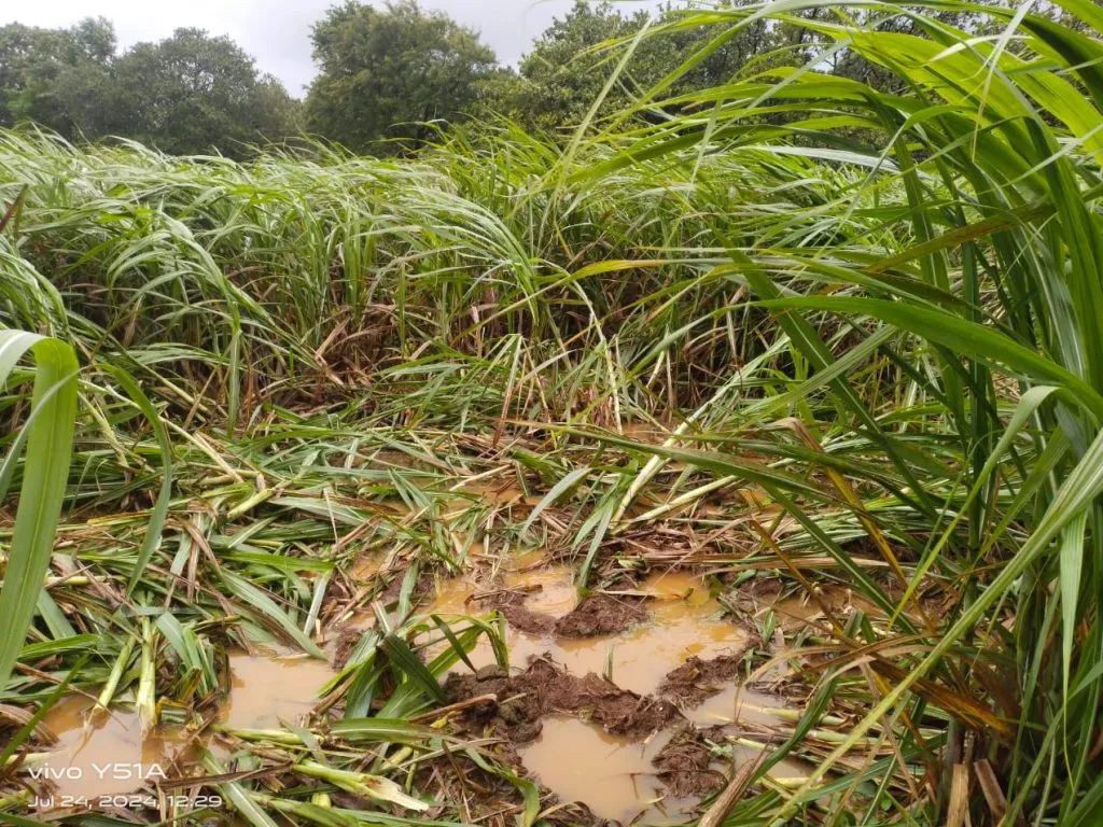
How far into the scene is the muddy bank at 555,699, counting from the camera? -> 2.46 m
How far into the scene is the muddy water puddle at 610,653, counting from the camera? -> 2.61 m
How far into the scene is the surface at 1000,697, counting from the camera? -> 1.77 m
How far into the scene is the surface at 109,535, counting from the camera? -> 3.12 m
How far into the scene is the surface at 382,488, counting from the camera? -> 3.58 m
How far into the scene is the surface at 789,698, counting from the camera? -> 2.41 m
